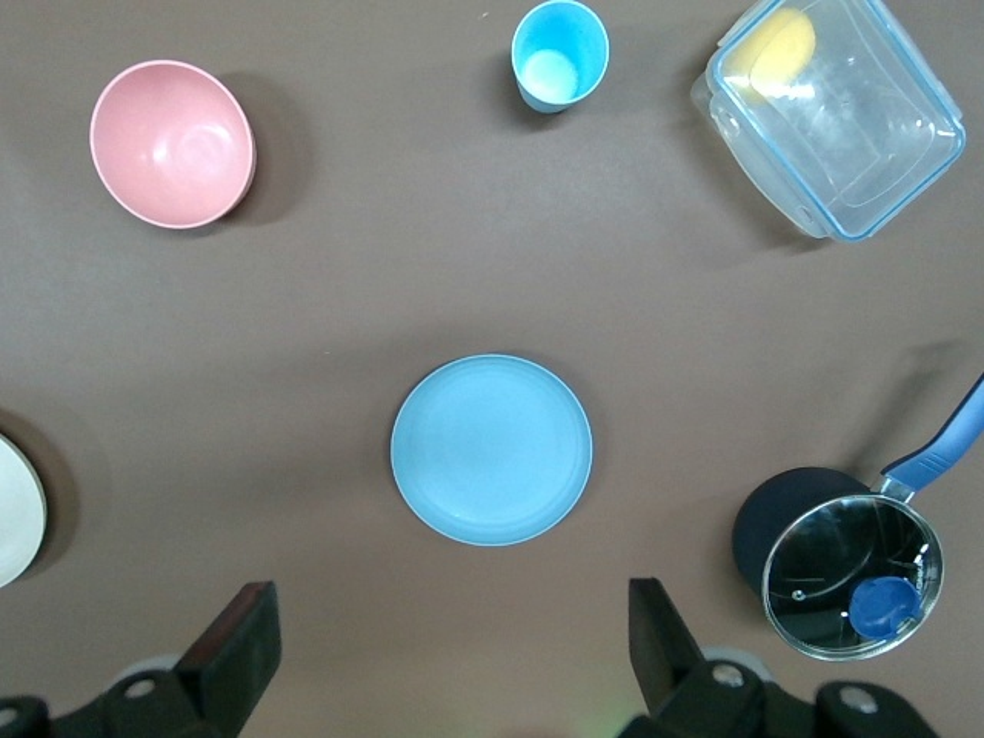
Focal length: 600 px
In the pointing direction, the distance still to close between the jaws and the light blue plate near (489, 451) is forty-four centimetres.
